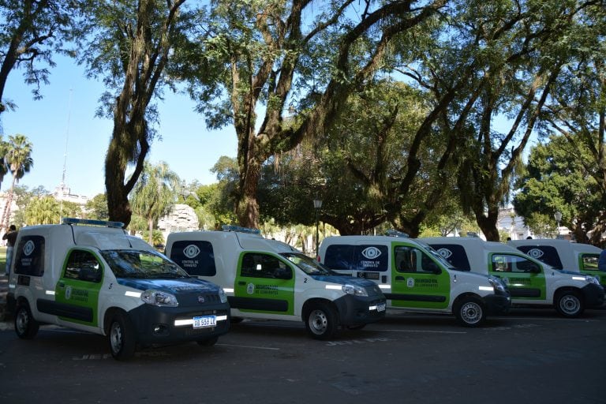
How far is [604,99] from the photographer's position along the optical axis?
62.1 feet

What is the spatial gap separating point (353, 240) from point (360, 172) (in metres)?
9.89

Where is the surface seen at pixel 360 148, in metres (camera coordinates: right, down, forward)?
(2.37, -2.21, 22.48)

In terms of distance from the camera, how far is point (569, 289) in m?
13.7

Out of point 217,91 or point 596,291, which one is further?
point 217,91

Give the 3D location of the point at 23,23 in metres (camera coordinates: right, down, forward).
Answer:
(-6.73, -4.30, 13.05)

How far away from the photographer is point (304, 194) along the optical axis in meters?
31.2

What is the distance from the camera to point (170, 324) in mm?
7836

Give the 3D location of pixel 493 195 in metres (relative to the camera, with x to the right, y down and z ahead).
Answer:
(7.37, -0.26, 20.97)

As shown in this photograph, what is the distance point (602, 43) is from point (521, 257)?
26.7 ft

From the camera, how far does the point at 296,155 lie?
2588 centimetres

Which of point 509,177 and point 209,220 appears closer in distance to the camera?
point 509,177

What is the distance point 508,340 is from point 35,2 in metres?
13.9

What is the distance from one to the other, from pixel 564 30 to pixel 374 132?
7.83 metres

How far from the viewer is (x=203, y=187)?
79.4 meters

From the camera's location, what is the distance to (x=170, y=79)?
62.2 ft

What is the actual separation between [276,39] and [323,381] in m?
12.1

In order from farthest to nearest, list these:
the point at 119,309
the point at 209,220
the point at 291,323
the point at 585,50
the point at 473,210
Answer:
1. the point at 209,220
2. the point at 473,210
3. the point at 585,50
4. the point at 291,323
5. the point at 119,309

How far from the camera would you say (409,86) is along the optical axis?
76.7 feet

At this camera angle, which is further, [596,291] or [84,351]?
[596,291]

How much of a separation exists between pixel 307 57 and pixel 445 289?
7.72 m

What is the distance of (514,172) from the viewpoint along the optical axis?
874 inches

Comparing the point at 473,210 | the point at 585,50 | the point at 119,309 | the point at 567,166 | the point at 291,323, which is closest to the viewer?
the point at 119,309
